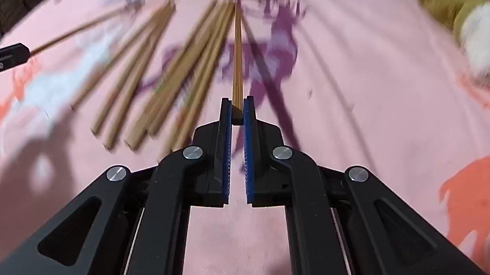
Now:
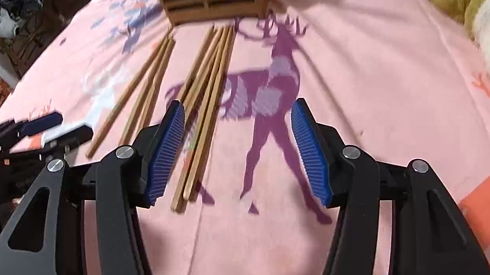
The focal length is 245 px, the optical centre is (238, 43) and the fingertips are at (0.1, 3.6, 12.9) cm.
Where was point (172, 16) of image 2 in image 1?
out of view
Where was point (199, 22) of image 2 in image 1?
out of view
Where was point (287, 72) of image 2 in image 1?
[285, 47]
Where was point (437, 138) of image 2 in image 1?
[421, 122]
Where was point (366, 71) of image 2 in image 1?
[360, 55]
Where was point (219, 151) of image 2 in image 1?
[212, 111]
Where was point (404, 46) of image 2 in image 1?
[396, 40]
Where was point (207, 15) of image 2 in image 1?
out of view
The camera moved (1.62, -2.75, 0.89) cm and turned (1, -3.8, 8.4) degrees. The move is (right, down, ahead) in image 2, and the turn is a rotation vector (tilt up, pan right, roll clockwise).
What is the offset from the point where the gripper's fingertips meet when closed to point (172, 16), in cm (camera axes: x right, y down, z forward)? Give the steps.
In image 1: out of view, so can't triangulate
Estimated depth: about 34.0 cm
Right of the camera: about -9.5 cm
Down from the camera: about -3.8 cm
From the fingertips = (right, down, depth) - fingertips = (-9.5, -3.8, 34.0) - (0.1, 3.6, 12.9) = (-9.6, -7.4, 21.1) cm
Between the fingers? no
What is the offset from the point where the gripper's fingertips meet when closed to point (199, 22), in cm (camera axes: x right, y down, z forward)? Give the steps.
In image 1: out of view, so can't triangulate
Estimated depth: about 33.7 cm
Right of the camera = (x - centre x) * depth / focal length = (199 - 238) * 33.7 / 245 = -5.4 cm
Down from the camera = (y - centre y) * depth / focal length = (22 - 43) * 33.7 / 245 = -2.9 cm
From the fingertips = (right, down, depth) - fingertips = (-5.4, -2.9, 33.7) - (0.1, 3.6, 12.9) = (-5.5, -6.5, 20.8) cm
Between the fingers? no
